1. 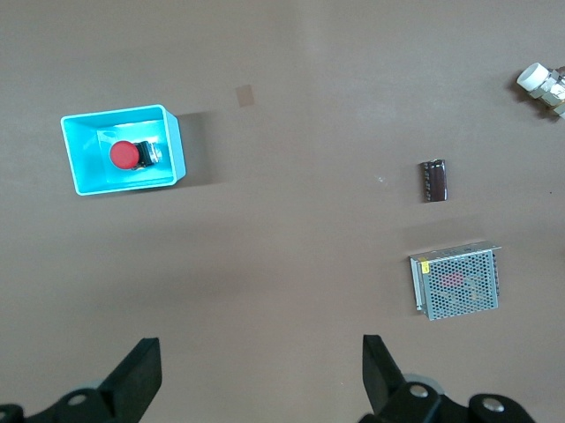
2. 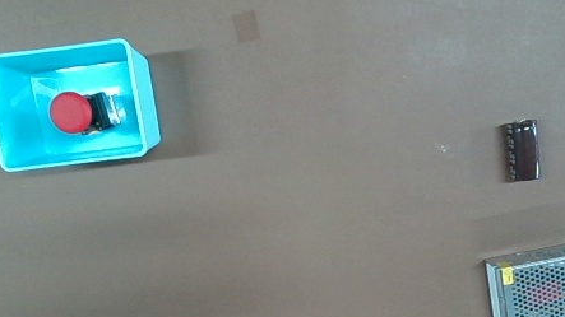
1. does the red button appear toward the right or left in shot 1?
left
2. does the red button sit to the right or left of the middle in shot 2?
left
